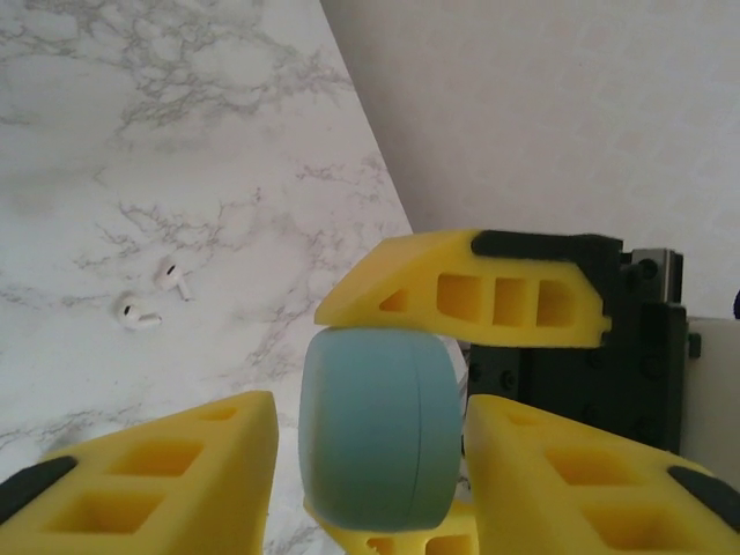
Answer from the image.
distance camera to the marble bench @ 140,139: 37.0 cm
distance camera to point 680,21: 50.7 cm
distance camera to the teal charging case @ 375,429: 7.5 cm
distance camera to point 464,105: 65.7 cm
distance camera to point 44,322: 28.6 cm
